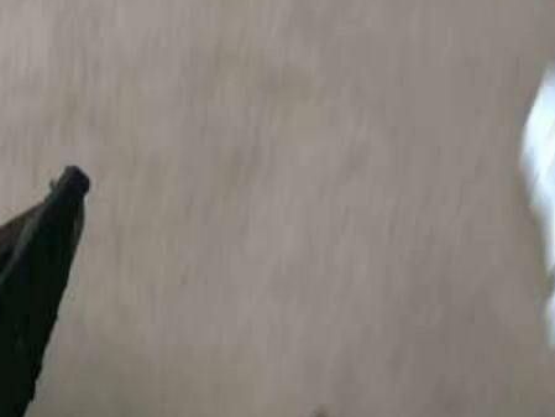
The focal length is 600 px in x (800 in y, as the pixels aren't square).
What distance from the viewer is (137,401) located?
0.339m

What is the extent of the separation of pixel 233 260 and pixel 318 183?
0.217 ft

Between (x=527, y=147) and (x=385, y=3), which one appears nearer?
(x=527, y=147)

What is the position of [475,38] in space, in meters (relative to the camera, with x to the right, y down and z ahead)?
(0.141, -0.090, 0.428)

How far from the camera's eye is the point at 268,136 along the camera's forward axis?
1.370 ft

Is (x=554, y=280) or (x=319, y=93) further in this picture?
(x=319, y=93)

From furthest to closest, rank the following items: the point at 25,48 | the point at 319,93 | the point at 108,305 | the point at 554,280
the point at 25,48 → the point at 319,93 → the point at 108,305 → the point at 554,280

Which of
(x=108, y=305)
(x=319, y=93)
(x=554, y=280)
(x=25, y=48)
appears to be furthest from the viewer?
(x=25, y=48)

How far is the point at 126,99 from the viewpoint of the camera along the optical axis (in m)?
0.461

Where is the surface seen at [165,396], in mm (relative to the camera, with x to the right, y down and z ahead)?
(-61, 78, 337)

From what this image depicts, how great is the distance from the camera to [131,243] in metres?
0.394

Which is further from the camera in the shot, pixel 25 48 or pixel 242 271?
pixel 25 48

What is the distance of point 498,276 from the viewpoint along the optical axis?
336 millimetres

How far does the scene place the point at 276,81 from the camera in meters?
0.442

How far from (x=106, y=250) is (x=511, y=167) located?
257 millimetres

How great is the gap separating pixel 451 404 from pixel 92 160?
0.902 feet

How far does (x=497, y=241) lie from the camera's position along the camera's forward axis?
0.346 metres

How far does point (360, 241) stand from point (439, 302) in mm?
55

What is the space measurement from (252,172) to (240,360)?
10.3cm

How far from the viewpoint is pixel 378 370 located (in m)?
0.322

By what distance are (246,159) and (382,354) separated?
14.2 centimetres

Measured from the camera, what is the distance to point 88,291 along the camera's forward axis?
0.381 metres

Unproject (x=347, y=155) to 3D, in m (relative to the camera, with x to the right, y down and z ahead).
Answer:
(0.046, -0.026, 0.397)
